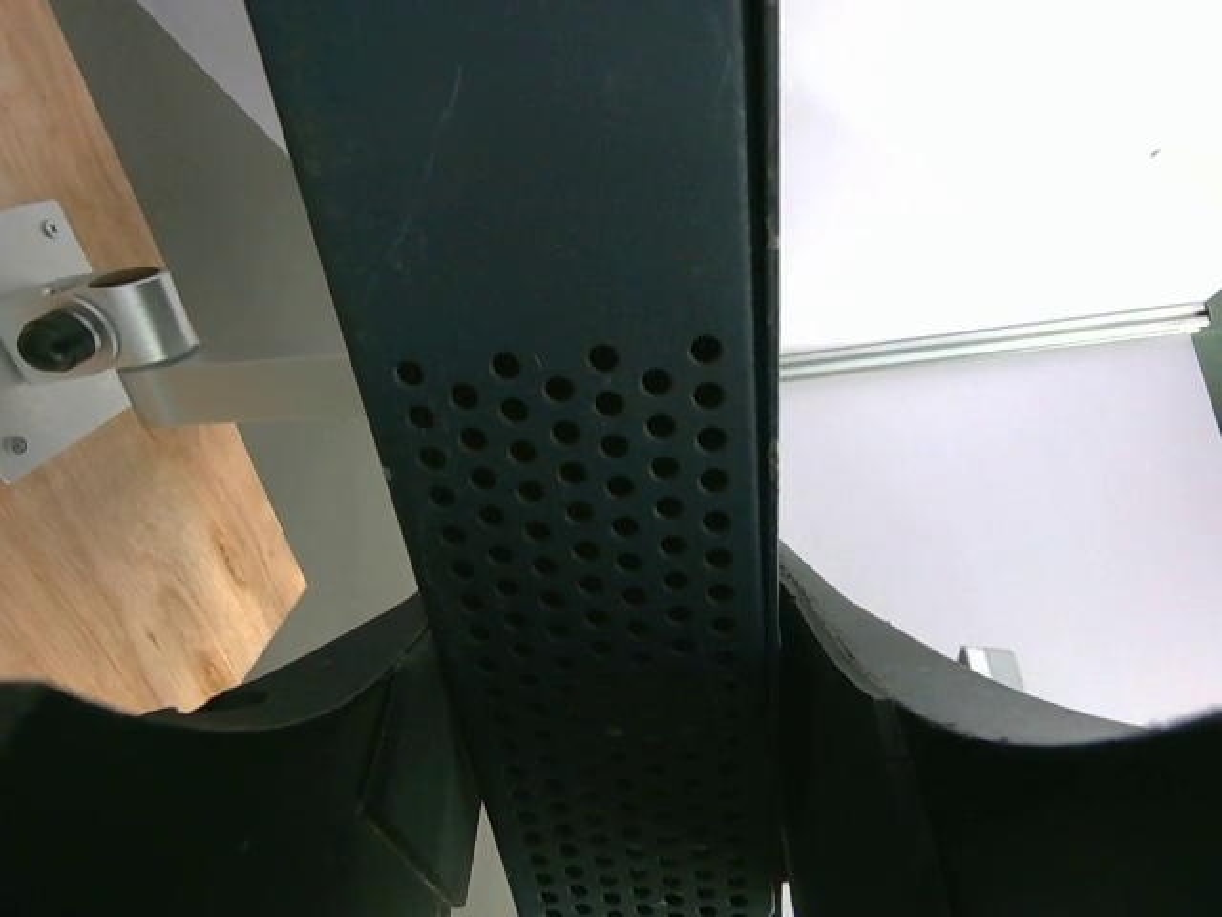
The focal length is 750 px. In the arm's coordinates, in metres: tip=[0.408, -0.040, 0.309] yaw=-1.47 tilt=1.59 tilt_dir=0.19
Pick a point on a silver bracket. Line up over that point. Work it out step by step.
Silver bracket: pixel (98, 344)
Spot straight below the gripper: left of the picture
Error right in the picture ≈ 0.008 m
Error up in the picture ≈ 0.155 m
Picture right, in the arm's axes = (cos(yaw), sin(yaw)) = (cos(-1.47), sin(-1.47)) = (0.101, -0.995)
Picture up, in the arm's axes = (-sin(yaw), cos(yaw)) = (0.995, 0.101)
Move = error right * picture right + error up * picture up = 0.008 * (0.101, -0.995) + 0.155 * (0.995, 0.101) = (0.155, 0.008) m
Goal = tip + move = (0.408, -0.040) + (0.155, 0.008) = (0.563, -0.032) m
Length of the move = sqrt(0.155^2 + 0.008^2) = 0.155 m
Lined up before the move (within 0.02 m)? 0.155 >= 0.02, so no
